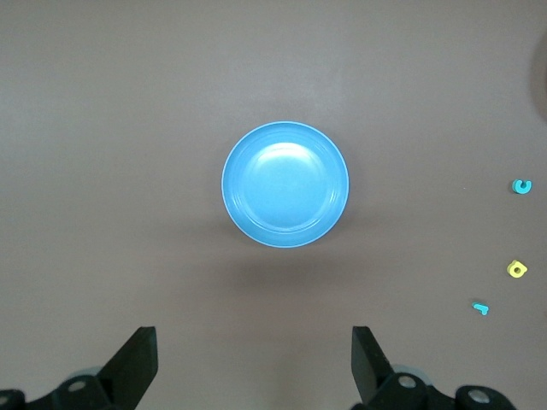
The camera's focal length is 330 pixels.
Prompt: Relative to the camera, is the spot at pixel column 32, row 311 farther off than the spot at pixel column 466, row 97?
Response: yes

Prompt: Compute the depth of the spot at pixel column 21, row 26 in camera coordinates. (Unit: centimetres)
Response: roughly 50.9 centimeters

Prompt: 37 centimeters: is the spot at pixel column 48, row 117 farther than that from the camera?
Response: yes

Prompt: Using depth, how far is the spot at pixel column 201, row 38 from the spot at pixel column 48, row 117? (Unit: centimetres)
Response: roughly 27.9 centimeters

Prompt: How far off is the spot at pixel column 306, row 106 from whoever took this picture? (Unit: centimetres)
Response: roughly 51.7 centimeters

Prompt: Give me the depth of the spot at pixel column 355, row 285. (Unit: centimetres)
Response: roughly 56.3 centimeters

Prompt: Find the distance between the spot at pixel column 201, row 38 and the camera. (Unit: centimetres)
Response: roughly 50.4 centimeters

